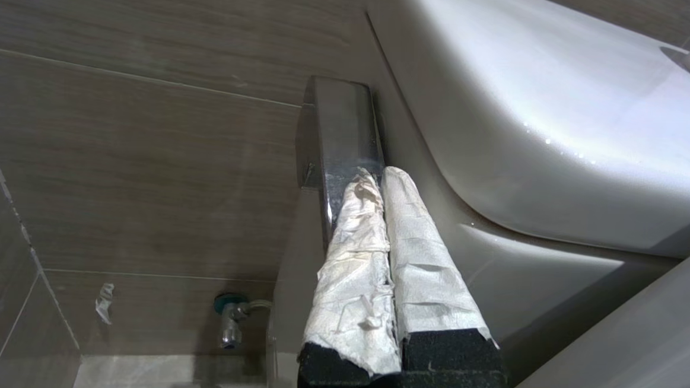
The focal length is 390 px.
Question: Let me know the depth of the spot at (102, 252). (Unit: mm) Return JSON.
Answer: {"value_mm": 490}

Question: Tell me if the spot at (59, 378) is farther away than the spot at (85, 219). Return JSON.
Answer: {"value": true}

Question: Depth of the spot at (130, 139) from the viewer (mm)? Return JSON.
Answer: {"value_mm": 385}

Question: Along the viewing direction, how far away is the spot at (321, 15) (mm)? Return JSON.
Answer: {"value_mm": 331}

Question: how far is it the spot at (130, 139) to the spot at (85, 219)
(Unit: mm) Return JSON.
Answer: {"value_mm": 138}

